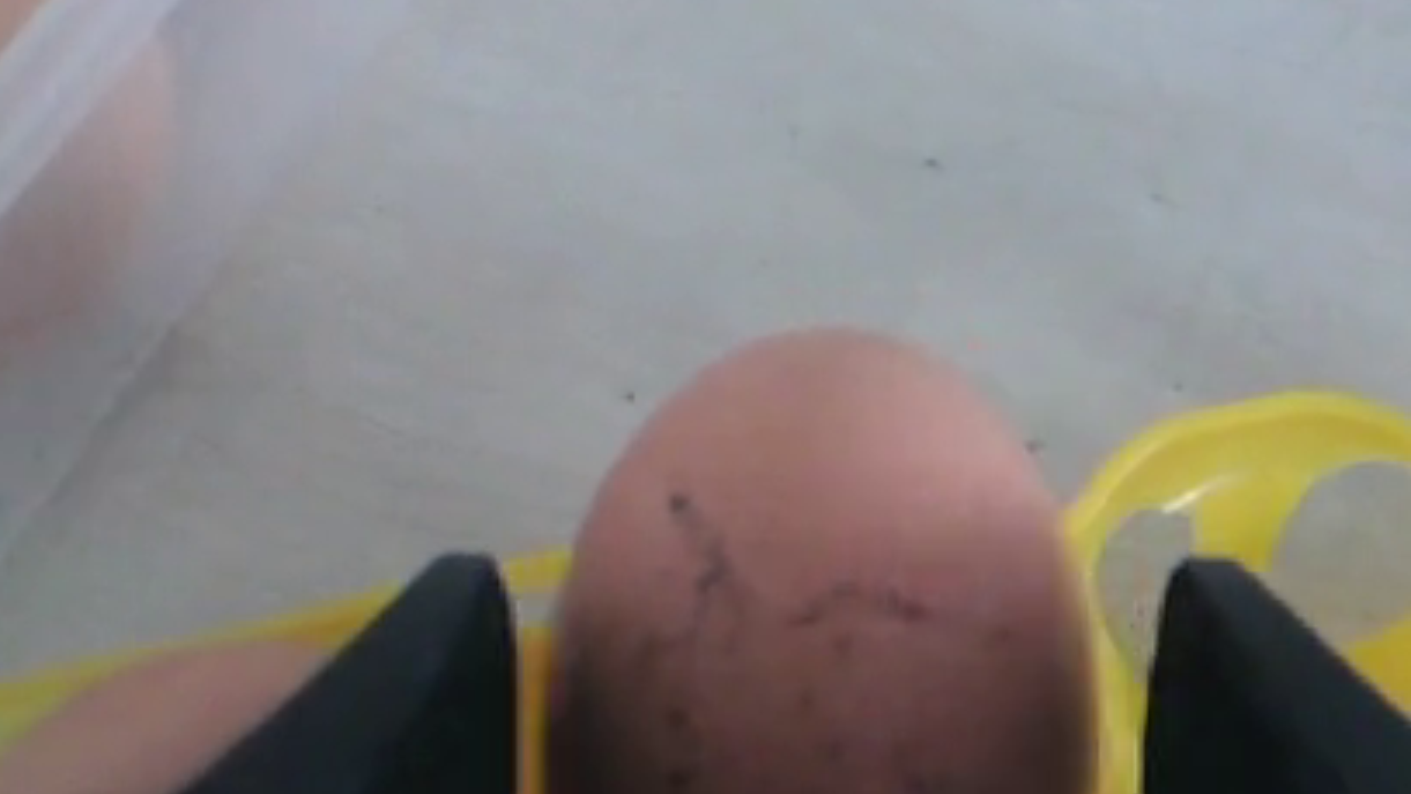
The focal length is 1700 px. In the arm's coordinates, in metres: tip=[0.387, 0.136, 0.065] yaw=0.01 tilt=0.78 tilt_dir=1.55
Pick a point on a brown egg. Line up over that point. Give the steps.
Brown egg: at (816, 677)
Spot straight below the gripper: (841, 674)
Gap right in the picture ≈ -0.003 m
Gap up in the picture ≈ -0.003 m
Picture right, in the arm's axes = (cos(yaw), sin(yaw)) = (cos(0.01), sin(0.01)) = (1.000, 0.010)
Picture up, in the arm's axes = (-sin(yaw), cos(yaw)) = (-0.010, 1.000)
Move = gap right * picture right + gap up * picture up = -0.003 * (1.000, 0.010) + (-0.003) * (-0.010, 1.000) = (-0.003, -0.003) m
Goal = tip + move = (0.387, 0.136) + (-0.003, -0.003) = (0.384, 0.133) m
Length of the move = sqrt((-0.003)^2 + (-0.003)^2) = 0.004 m
Lined up before the move (within 0.02 m)? 0.004 < 0.02, so yes
